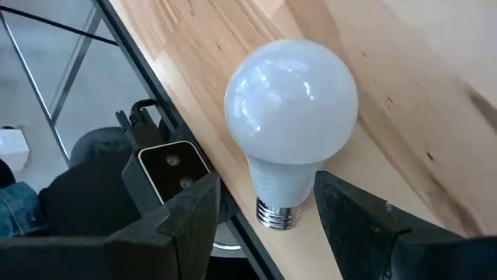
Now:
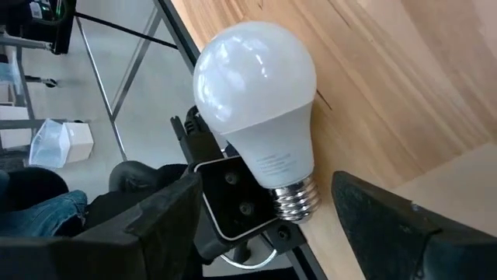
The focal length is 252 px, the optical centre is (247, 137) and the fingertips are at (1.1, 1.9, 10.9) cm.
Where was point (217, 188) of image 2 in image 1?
[160, 168]
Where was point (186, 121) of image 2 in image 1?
[131, 115]
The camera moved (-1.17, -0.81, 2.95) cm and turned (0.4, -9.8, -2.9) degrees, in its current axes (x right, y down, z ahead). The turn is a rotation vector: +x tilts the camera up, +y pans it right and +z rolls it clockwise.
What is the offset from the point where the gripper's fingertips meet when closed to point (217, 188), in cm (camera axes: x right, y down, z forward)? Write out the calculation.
In image 1: (160, 168)
Lens distortion: small
With the camera's turn undone = (160, 168) rotated by (-0.4, 9.8, 2.9) degrees = (204, 165)
Disparity in y = 165 - 188 = -23 px
Pixels from centre = 165 - 137 = 28 px
Depth = (focal length * move down - pixels from centre * move ahead) / disparity = (252 * (-0.81) - 28 * 2.95) / (-23) = (-204.12 - 82.6) / (-23) = -286.72 / (-23) = 12.5 cm
Right of the camera = (x - centre x) * depth / focal length = (217 - 247) * 12.5 / 252 = -1.5 cm
Down from the camera = (y - centre y) * depth / focal length = (188 - 137) * 12.5 / 252 = 2.5 cm
Offset = (right, down, depth) - fingertips = (-1.5, 2.5, 12.5) - (1.1, 1.9, 10.9) = (-2.6, 0.6, 1.6) cm
Is that point where the fingertips would close? maybe
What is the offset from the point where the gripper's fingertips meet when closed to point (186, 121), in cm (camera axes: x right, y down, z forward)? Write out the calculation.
In image 1: (131, 115)
Lens distortion: small
With the camera's turn undone = (131, 115) rotated by (-0.4, 9.8, 2.9) degrees = (181, 114)
Disparity in y = 114 - 121 = -7 px, too small to triangulate
Estimated depth ~ 16.8 cm
Right of the camera = (x - centre x) * depth / focal length = (186 - 247) * 16.8 / 252 = -4.1 cm
Down from the camera = (y - centre y) * depth / focal length = (121 - 137) * 16.8 / 252 = -1.1 cm
Offset = (right, down, depth) - fingertips = (-4.1, -1.1, 16.8) - (1.1, 1.9, 10.9) = (-5.2, -3.0, 5.9) cm
Is that point where the fingertips would close? no
